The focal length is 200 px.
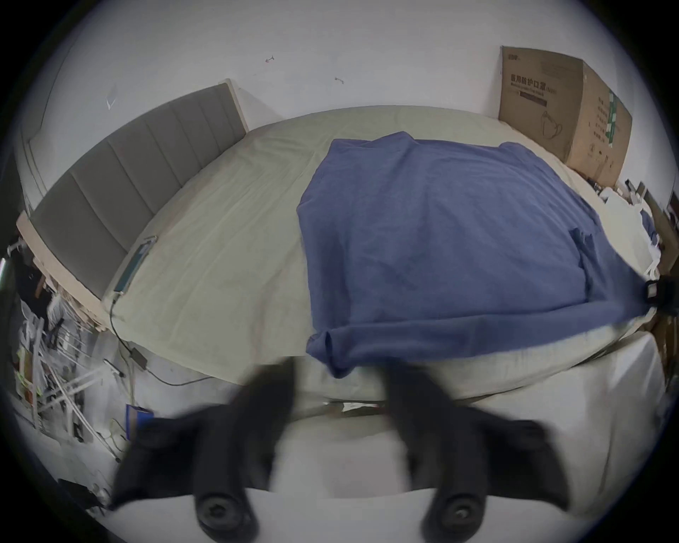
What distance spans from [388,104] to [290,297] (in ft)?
3.767

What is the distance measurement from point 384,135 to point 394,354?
1.791 ft

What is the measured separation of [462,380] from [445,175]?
0.317 metres

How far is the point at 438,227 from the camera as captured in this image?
21.8 cm

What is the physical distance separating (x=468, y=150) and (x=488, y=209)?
0.244 metres

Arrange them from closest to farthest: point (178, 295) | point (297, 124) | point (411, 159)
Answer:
point (178, 295) → point (411, 159) → point (297, 124)

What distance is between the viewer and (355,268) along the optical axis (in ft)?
0.645

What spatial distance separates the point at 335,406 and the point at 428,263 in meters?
0.156

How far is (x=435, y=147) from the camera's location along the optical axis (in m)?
0.369

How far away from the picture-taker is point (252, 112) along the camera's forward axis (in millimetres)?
861

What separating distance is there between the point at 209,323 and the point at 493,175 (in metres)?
0.511

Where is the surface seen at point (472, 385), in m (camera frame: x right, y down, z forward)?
(0.105, 0.090, 0.120)

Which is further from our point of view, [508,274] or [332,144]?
[332,144]

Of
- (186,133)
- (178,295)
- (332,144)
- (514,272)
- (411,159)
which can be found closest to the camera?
(514,272)

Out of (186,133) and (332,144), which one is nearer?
(332,144)

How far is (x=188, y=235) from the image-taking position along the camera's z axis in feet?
1.020

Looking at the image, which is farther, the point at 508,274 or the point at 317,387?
the point at 508,274

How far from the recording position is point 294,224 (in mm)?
262

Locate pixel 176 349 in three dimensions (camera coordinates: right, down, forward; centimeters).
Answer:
(-18.9, 8.9, 17.0)

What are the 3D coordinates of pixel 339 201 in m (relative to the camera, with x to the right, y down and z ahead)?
(-0.001, -0.097, 0.265)

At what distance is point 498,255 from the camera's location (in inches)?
7.07

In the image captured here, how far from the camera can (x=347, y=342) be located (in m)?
0.105

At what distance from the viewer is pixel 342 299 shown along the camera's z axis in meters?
0.177
